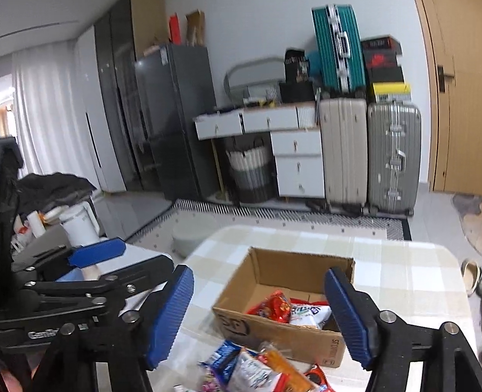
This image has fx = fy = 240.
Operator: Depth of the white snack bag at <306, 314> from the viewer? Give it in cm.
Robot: 35 cm.
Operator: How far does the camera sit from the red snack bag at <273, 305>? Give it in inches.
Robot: 16 in.
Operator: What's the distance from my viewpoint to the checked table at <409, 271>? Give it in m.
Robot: 0.45 m.
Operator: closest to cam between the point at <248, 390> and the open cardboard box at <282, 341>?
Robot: The point at <248, 390>.
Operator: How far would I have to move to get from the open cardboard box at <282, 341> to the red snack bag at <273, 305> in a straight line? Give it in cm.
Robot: 8 cm.
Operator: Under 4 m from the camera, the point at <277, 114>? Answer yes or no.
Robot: Yes.
